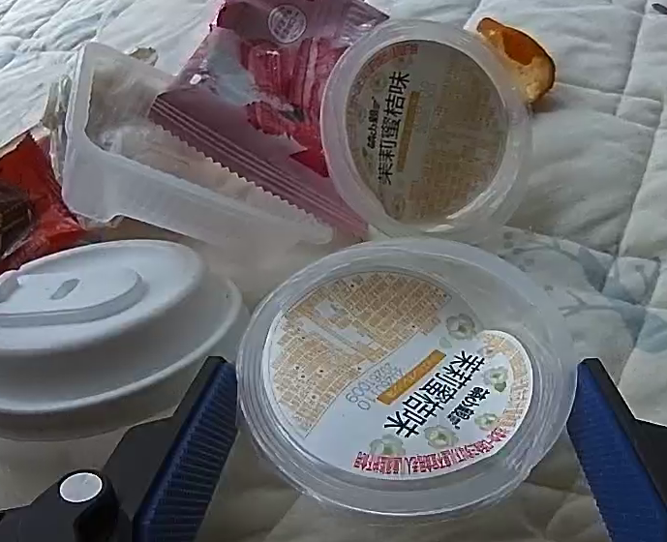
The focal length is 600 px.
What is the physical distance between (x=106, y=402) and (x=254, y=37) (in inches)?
5.81

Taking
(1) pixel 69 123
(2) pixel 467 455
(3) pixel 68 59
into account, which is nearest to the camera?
(2) pixel 467 455

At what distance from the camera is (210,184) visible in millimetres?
175

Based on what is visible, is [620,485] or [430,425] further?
[430,425]

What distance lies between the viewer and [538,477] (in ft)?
0.465

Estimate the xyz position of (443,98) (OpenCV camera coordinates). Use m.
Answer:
(0.034, -0.053, 0.176)

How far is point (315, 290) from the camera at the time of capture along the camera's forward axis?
133 mm

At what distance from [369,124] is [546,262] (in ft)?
0.223

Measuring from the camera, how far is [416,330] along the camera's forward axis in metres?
0.128

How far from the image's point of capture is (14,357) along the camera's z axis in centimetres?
13.2

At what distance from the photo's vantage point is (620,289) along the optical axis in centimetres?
16.2

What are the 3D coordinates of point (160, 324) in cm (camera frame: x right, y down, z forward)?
(-4.1, 1.3, 13.8)

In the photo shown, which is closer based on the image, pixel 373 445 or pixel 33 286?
pixel 373 445

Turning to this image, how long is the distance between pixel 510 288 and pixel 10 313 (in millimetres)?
130

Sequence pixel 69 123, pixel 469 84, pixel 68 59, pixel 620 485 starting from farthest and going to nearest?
pixel 68 59
pixel 469 84
pixel 69 123
pixel 620 485

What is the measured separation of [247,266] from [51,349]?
0.082 meters

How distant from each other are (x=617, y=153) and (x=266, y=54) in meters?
0.134

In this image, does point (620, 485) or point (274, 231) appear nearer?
point (620, 485)

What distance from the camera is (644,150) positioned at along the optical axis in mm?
187

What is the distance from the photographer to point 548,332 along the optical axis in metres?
0.127

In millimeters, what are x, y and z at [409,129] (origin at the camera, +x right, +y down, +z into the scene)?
(23, -43, 178)

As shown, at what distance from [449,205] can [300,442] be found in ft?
0.332

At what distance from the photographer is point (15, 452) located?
183mm
